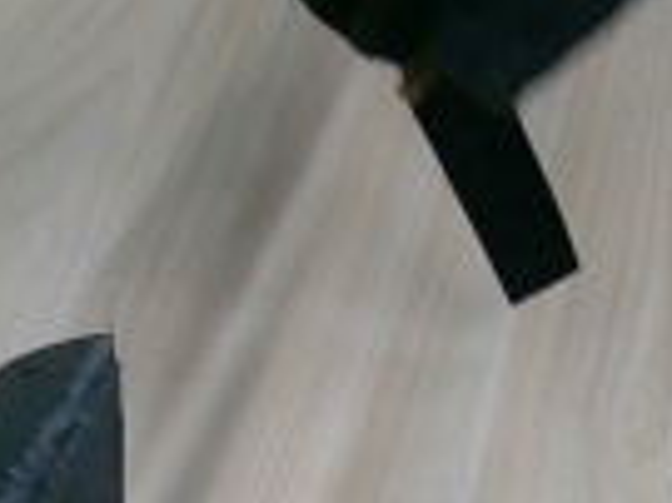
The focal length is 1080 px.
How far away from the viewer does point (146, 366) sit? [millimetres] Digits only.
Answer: 256
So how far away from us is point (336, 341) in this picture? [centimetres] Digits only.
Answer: 26.3
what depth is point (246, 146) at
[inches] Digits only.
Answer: 12.2
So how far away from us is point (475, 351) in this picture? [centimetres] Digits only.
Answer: 26.2
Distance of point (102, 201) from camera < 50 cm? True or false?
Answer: True.
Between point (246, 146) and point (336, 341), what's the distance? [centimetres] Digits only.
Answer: 7.4
